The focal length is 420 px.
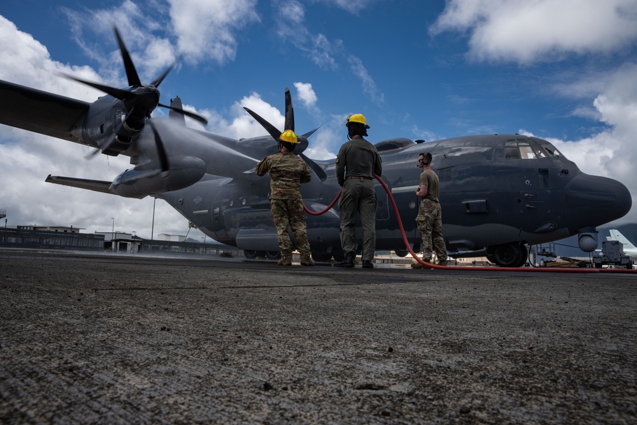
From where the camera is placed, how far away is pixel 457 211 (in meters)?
8.41

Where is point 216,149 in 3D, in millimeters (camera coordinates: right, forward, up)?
(-2589, 10719, 1607)

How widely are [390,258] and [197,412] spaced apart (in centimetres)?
5997

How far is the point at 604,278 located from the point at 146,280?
15.7 feet

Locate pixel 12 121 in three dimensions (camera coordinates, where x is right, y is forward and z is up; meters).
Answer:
(-6.32, 8.68, 1.88)

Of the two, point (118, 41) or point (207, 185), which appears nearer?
point (118, 41)

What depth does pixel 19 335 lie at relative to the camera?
962 mm

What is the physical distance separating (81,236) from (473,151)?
25.6 metres

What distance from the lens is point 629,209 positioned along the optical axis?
7672 millimetres

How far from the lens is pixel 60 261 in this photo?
4.40m

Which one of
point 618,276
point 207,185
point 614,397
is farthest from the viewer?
point 207,185

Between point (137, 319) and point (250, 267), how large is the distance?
3900 millimetres

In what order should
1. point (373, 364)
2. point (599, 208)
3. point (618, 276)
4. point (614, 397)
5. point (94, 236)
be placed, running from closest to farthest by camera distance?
1. point (614, 397)
2. point (373, 364)
3. point (618, 276)
4. point (599, 208)
5. point (94, 236)

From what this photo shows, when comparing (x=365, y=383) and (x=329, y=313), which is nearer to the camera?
(x=365, y=383)

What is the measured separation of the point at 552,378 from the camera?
784mm

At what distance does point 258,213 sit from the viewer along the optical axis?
11.5 metres

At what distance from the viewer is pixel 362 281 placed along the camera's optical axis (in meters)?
3.29

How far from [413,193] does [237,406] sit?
846cm

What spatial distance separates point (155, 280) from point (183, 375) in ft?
6.67

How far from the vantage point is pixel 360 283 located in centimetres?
309

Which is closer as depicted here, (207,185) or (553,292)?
(553,292)

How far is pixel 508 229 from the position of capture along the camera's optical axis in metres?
8.12

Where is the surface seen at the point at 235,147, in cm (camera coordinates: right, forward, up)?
(-215, 1088, 168)
